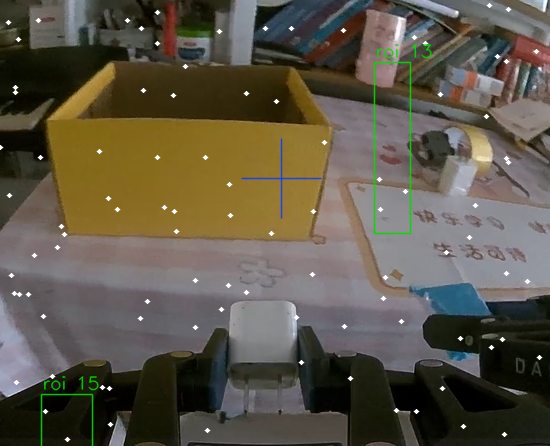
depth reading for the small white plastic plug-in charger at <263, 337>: 12.2 cm
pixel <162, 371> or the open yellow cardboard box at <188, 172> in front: pixel <162, 371>
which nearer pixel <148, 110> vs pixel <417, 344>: pixel <417, 344>
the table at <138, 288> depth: 28.7 cm
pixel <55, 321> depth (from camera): 30.6 cm
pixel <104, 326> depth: 30.5 cm
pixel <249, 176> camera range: 31.1 cm
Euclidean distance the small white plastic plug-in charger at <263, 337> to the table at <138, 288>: 19.4 cm
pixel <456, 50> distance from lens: 76.8 cm
